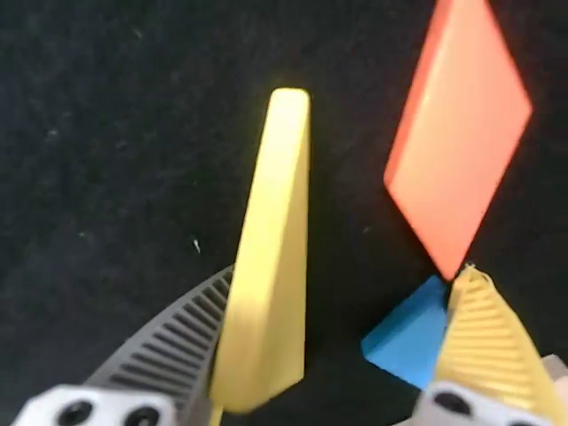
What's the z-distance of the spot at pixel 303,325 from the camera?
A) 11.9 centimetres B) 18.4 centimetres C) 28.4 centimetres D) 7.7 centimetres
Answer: A
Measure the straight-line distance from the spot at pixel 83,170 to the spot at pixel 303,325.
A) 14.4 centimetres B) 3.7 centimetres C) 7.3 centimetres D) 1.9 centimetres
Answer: C
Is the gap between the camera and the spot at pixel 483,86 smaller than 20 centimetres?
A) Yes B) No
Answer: A
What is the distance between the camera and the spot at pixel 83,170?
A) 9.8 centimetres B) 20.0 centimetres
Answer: A
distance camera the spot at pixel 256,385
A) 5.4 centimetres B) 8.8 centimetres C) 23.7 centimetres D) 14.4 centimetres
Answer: B
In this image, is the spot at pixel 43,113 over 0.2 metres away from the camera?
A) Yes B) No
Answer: B
